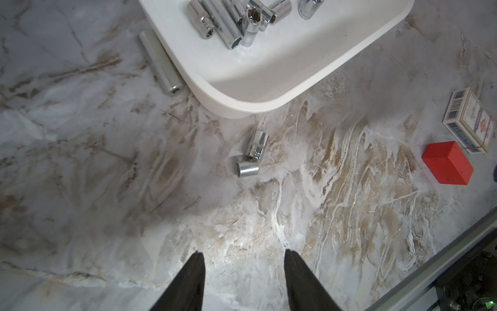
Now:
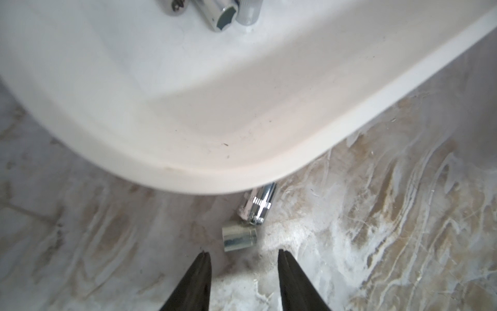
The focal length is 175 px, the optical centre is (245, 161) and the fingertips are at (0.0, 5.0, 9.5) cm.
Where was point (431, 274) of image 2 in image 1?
[360, 200]
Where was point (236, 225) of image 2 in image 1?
[246, 162]
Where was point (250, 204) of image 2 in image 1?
[255, 147]
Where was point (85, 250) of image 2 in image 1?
[151, 180]
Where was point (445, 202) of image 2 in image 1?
[365, 155]
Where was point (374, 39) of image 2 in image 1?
[317, 58]
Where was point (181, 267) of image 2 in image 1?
[211, 192]
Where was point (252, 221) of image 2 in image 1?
[257, 156]
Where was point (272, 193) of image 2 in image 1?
[266, 142]
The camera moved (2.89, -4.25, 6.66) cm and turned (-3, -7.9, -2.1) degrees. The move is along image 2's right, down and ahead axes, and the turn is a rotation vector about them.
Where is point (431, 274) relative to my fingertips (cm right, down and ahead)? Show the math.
Same point in image 1: (360, 200)
Lens distortion: small
Without the rotation = (360, 200) rotated by (3, 7.9, 2.1) degrees = (395, 199)
Parallax in y = 199 - 274 = -75 px
Pixels from centre = 199 - 161 = 38 px
Depth = (focal length * move down - pixels from centre * move ahead) / parallax = (175 * (-4.25) - 38 * 6.66) / (-75) = (-743.75 - 253.08) / (-75) = -996.83 / (-75) = 13.3 cm
Right of the camera: about 14.2 cm
Down from the camera: about 8.1 cm
Offset = (right, down, depth) - fingertips = (14.2, 8.1, 13.3) - (0.0, 5.0, 9.5) = (14.2, 3.1, 3.8) cm
Between the fingers? no
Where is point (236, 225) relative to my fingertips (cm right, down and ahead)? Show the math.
Same point in image 1: (246, 162)
Lens distortion: small
Without the rotation = (246, 162) rotated by (3, 7.9, 2.1) degrees = (270, 153)
Parallax in y = 153 - 225 = -72 px
Pixels from centre = 153 - 161 = -8 px
Depth = (focal length * move down - pixels from centre * move ahead) / parallax = (175 * (-4.25) - (-8) * 6.66) / (-72) = (-743.75 - (-53.28)) / (-72) = -690.47 / (-72) = 9.6 cm
Right of the camera: about -0.5 cm
Down from the camera: about 3.3 cm
Offset = (right, down, depth) - fingertips = (-0.5, 3.3, 9.6) - (0.0, 5.0, 9.5) = (-0.5, -1.7, 0.1) cm
Between the fingers? maybe
